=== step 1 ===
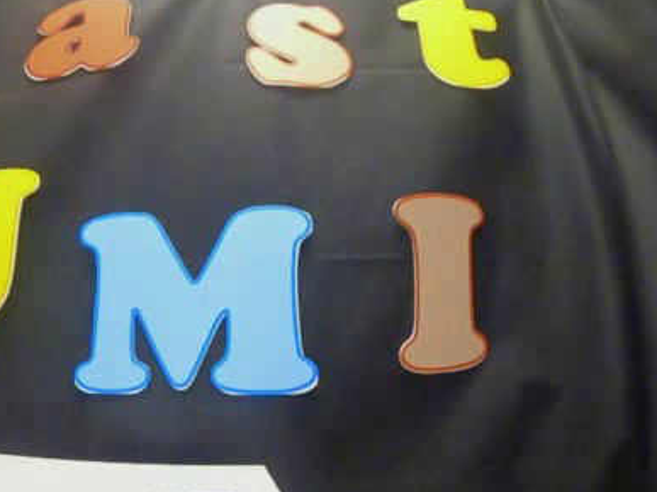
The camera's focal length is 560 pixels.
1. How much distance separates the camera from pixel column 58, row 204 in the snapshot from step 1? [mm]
797
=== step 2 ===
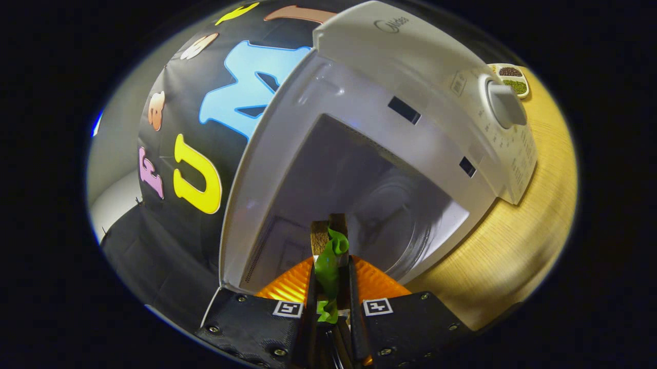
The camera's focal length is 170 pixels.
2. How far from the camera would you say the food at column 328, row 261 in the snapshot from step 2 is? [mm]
109
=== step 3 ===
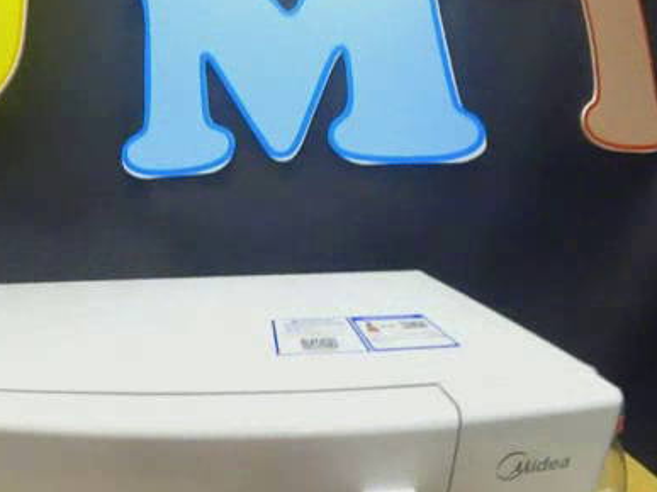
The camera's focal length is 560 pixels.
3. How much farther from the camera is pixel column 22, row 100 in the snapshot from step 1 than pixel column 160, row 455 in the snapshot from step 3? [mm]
709
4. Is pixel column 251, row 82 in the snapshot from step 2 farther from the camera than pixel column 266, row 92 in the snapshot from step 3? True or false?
false
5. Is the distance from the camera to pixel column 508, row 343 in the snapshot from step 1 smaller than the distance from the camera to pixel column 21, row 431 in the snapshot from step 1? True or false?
false
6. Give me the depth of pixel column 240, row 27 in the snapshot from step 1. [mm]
954
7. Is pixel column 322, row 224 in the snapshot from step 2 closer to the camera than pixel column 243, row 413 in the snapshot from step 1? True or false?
true
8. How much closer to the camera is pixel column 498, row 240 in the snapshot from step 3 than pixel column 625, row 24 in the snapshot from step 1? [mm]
286
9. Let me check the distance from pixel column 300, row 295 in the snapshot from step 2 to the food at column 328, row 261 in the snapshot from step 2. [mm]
37
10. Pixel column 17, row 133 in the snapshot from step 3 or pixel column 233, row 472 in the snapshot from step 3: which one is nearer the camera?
pixel column 233, row 472 in the snapshot from step 3
